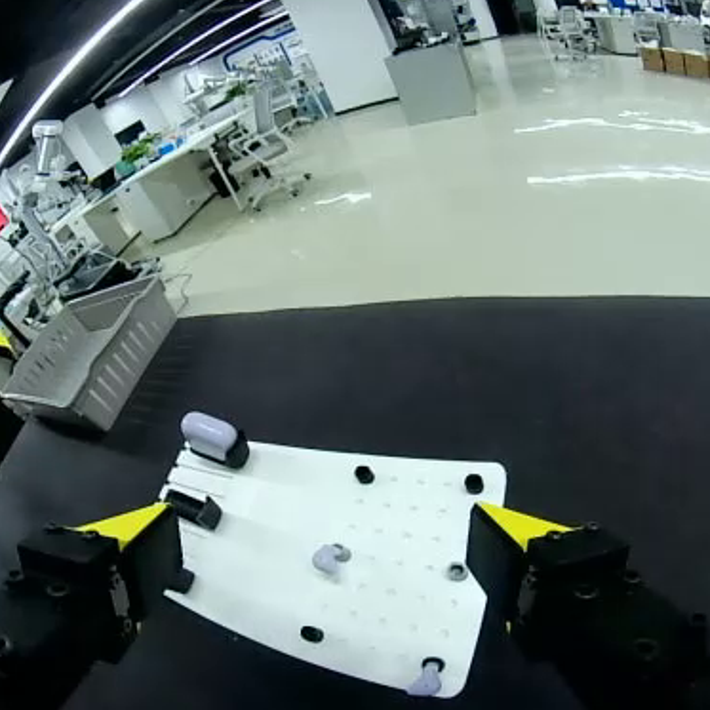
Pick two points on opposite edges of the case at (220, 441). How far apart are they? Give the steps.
True size ≈ 6.1 cm
Endpoints: (181, 426), (249, 453)
Size in the image = √((249 - 181)² + (453 - 426)²) = 73 px
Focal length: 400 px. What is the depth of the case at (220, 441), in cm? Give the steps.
Depth = focal length × true size / size in the image = 400 × 6.1 / 73 = 33.4 cm
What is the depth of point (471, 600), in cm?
20.4
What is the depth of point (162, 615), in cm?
26.7
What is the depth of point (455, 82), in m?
2.880
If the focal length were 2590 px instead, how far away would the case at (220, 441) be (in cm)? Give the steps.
Depth = focal length × true size / size in the image = 2590 × 6.1 / 73 = 216.4 cm
